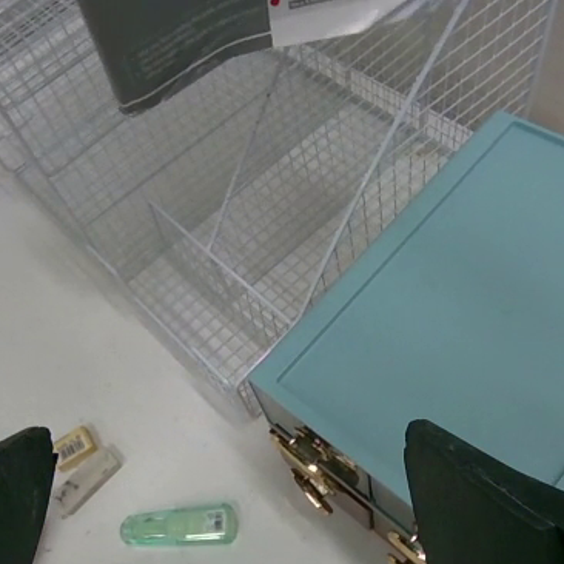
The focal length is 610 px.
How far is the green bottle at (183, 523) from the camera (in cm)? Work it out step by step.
Actual size ≈ 8.6 cm
Opposite edges: (120, 526), (236, 522)
Size in pixels = √((236 - 120)² + (526 - 522)²) = 116 px
Distance = focal length · actual size / size in pixels = 610 · 8.6 / 116 = 45.2 cm
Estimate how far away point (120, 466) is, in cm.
47.5
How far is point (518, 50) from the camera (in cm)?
39.6
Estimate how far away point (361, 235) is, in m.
0.514
